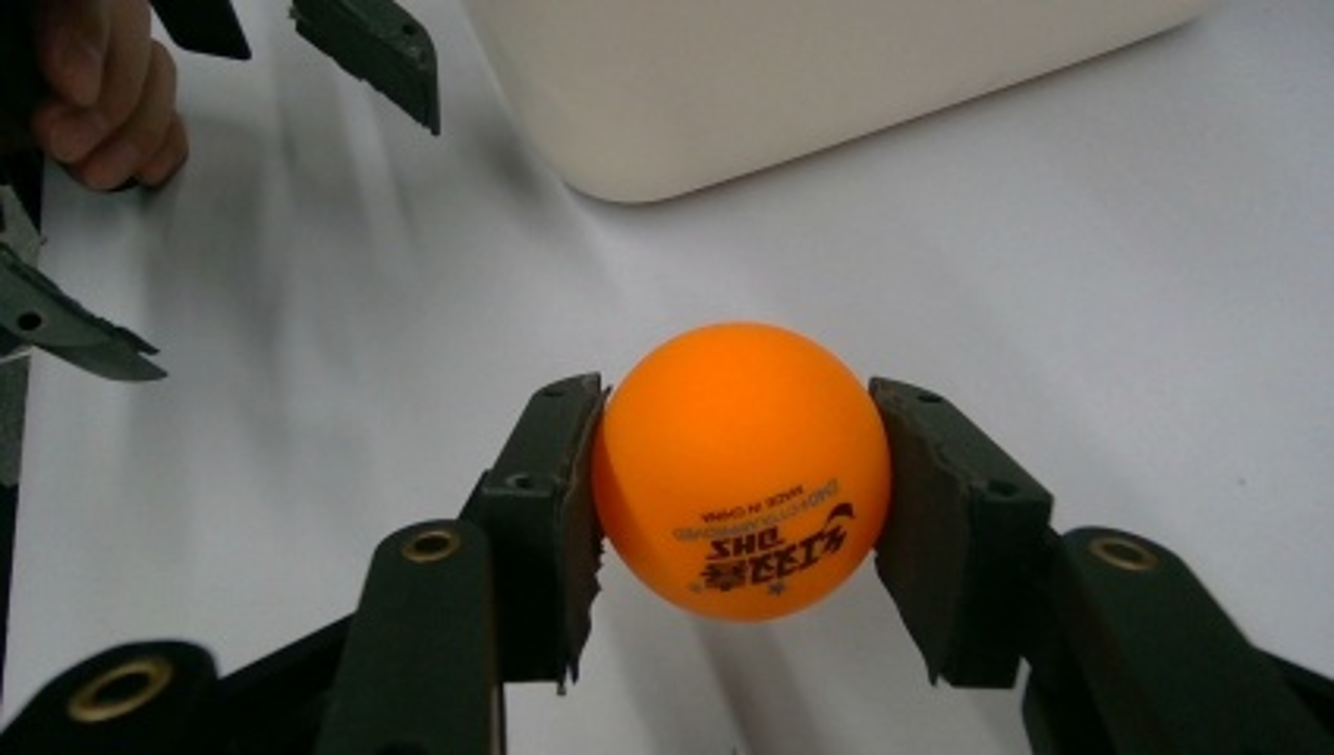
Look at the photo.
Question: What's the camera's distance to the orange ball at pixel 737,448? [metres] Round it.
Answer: ~0.07 m

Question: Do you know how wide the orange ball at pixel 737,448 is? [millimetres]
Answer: ~33 mm

